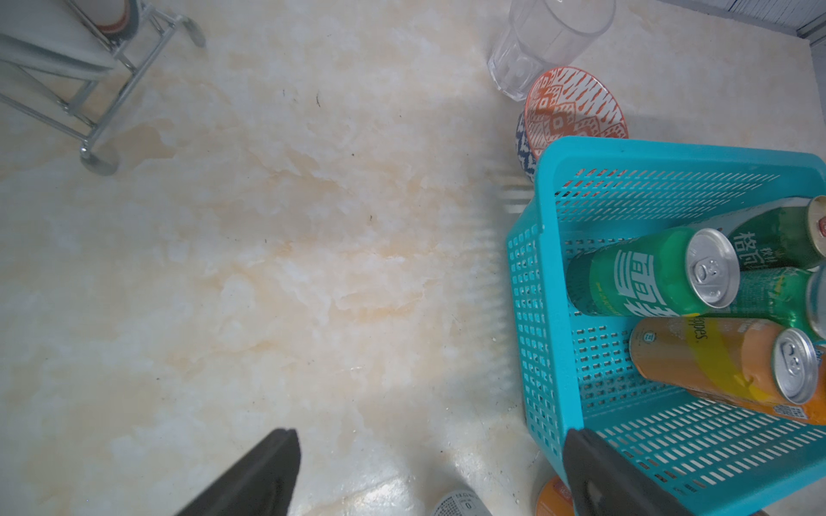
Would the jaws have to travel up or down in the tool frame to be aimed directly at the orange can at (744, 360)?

Down.

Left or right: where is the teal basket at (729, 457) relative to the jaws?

Right.

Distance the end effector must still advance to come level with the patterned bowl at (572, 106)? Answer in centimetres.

About 25.8 cm.

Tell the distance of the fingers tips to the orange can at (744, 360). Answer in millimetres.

About 279 mm.

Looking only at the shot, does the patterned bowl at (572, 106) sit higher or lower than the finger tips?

Higher.

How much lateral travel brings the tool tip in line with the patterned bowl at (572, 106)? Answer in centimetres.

14.7 cm to the right.

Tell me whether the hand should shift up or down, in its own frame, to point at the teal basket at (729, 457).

Down.

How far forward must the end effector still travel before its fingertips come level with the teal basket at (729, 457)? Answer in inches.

About 3.6 in.

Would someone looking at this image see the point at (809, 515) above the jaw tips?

No.

